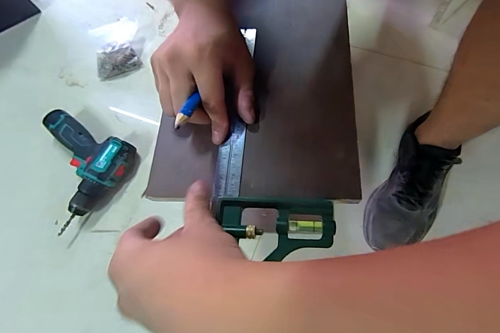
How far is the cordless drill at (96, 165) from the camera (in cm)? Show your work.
Edges: (59, 109), (59, 236)
Real span: about 24.9 cm
Span in the image = 236 - 109 = 127 px
Focal length: about 290 px
Distance from the camera = focal length * real span / span in the image = 290 * 24.9 / 127 = 56.9 cm
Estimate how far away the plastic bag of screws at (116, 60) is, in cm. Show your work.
Edges: (97, 72), (140, 57)
Real span: about 10.7 cm
Span in the image = sqrt((140 - 97)^2 + (72 - 57)^2) = 46 px
Distance from the camera = focal length * real span / span in the image = 290 * 10.7 / 46 = 67.5 cm
